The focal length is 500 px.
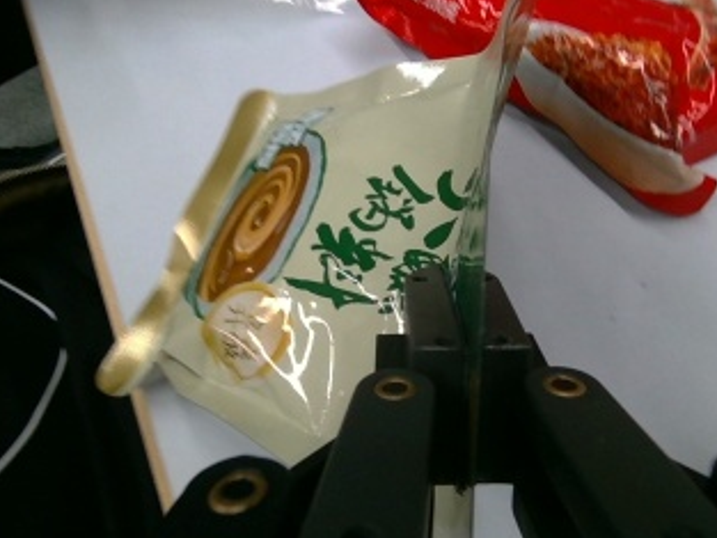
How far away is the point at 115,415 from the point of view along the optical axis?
0.236m

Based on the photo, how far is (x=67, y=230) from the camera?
1.051ft

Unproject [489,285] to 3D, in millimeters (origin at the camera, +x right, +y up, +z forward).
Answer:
(26, -3, 98)

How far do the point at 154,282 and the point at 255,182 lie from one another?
0.186 feet

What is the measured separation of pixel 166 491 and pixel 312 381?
0.234 ft

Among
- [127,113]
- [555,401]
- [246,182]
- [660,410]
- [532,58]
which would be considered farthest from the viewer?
[127,113]

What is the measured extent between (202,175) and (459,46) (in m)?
0.108

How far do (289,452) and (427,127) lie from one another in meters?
0.095

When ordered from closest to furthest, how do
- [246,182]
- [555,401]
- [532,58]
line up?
[555,401], [532,58], [246,182]

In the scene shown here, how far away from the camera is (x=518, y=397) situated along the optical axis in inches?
2.78

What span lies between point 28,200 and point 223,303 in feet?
0.813

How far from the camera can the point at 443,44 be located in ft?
0.565

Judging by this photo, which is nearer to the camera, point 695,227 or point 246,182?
point 695,227

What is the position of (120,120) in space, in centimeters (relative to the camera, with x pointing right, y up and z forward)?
(-10.5, 6.6, 23.1)

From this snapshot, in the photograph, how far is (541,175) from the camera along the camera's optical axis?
15.6 cm

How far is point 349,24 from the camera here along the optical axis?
0.687 ft

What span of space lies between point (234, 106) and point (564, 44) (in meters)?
0.131

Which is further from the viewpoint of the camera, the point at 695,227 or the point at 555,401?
the point at 695,227

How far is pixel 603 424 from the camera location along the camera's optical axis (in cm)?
5.9

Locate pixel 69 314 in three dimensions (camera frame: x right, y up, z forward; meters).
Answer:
(-0.152, -0.024, 0.278)

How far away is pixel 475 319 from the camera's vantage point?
0.078 metres

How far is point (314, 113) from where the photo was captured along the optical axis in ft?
0.577

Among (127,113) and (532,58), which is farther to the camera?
(127,113)
